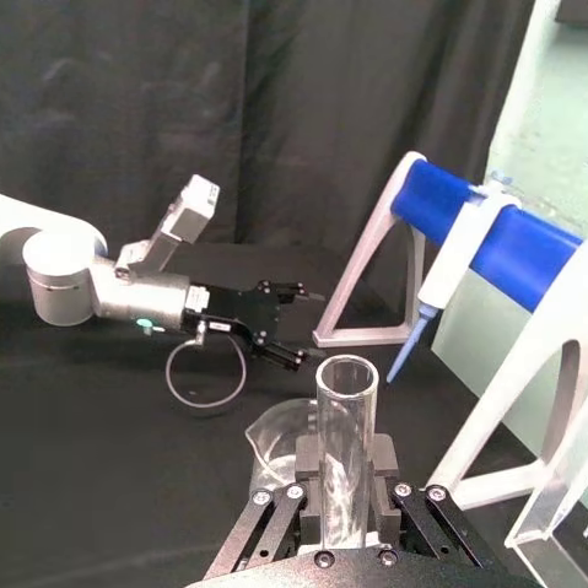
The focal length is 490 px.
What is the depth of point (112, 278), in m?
0.457
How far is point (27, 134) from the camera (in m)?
0.736
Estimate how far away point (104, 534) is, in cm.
38.4
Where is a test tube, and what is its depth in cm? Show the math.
Position in the image: (348, 379)
Endpoints: (319, 451), (370, 451)
Size in the image = 370 - 319 = 51 px
True size ~ 1.4 cm
Depth = focal length * true size / size in the image = 490 * 1.4 / 51 = 13.5 cm
